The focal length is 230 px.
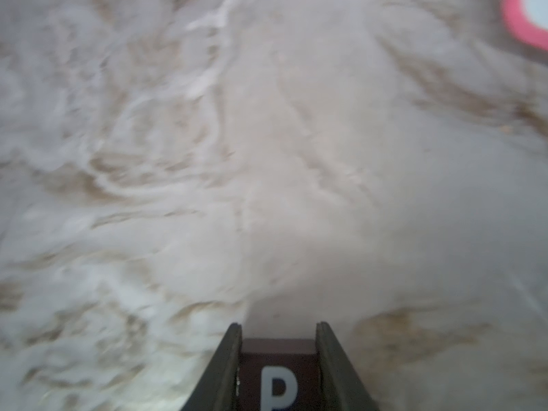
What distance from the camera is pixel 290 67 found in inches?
5.19

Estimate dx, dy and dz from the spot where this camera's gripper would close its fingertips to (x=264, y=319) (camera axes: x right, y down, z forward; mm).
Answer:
(-7, -3, 7)

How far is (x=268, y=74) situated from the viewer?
132 millimetres

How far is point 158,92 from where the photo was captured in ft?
0.442

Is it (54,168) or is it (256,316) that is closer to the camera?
(256,316)

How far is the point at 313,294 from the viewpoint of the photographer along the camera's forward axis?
0.338 feet

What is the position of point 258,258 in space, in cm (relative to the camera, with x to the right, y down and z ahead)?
(-0.7, 2.3, 10.9)

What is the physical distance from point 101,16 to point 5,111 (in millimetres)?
79

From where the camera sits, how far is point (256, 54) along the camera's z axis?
136 mm

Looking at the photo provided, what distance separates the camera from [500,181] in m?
0.108

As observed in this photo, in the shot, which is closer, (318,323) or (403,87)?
(318,323)

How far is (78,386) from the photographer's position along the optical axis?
10.2 centimetres

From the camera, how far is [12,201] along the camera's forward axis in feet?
0.411

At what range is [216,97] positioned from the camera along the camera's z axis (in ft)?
0.429

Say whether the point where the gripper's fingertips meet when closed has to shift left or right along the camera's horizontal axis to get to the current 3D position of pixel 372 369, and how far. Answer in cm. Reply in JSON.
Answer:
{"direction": "right", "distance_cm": 3.8}

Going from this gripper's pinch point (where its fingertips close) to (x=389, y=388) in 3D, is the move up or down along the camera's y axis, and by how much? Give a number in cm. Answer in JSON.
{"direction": "down", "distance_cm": 1.9}

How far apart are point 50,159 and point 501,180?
9.20 inches

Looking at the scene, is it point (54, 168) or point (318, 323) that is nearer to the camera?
point (318, 323)

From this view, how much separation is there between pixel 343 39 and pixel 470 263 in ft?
0.421

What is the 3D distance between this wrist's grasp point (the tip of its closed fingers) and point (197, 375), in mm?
40

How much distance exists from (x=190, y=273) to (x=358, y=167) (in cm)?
9.5

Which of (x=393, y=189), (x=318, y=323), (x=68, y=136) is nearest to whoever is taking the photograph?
(x=318, y=323)

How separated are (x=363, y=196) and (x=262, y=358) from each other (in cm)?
7.8

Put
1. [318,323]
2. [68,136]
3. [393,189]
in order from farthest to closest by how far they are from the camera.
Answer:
[68,136], [393,189], [318,323]

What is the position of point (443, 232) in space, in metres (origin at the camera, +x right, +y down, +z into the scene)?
(0.078, 0.011, 0.105)

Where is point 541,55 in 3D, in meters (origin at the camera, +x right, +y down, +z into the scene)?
(0.146, -0.076, 0.122)

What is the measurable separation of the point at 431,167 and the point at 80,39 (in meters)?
0.219
